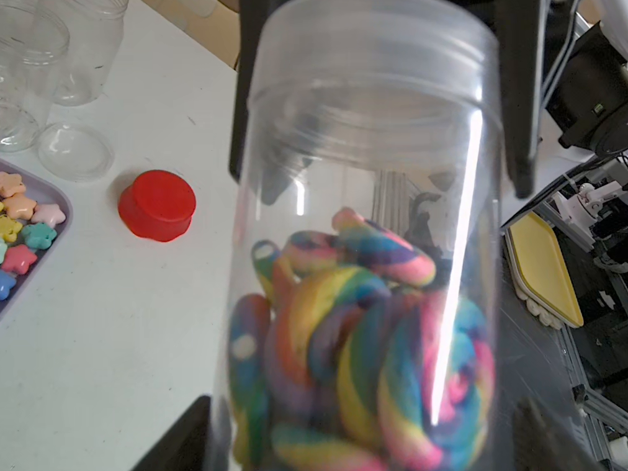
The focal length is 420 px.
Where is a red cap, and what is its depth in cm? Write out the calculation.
Location: (158, 203)
Endpoints: (145, 237), (168, 172)
Size in pixels = √((168 - 145)² + (237 - 172)²) = 69 px
Real size ≈ 6.8 cm
Depth = focal length × real size / size in pixels = 420 × 6.8 / 69 = 41.4 cm
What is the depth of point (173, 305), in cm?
40.3
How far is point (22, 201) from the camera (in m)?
0.356
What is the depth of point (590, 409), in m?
0.794
